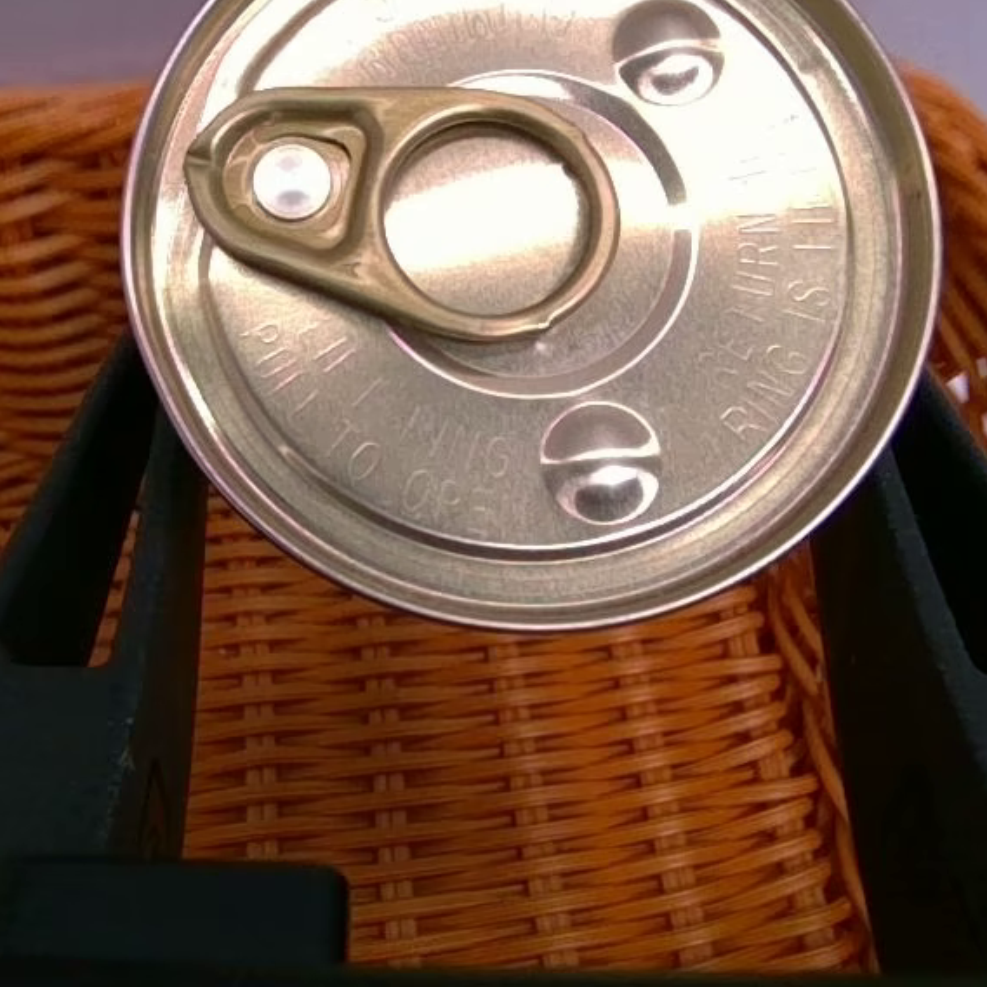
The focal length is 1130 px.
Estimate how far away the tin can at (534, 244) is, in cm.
10.0
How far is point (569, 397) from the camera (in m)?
0.097
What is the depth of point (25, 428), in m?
0.214
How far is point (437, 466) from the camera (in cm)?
9.6
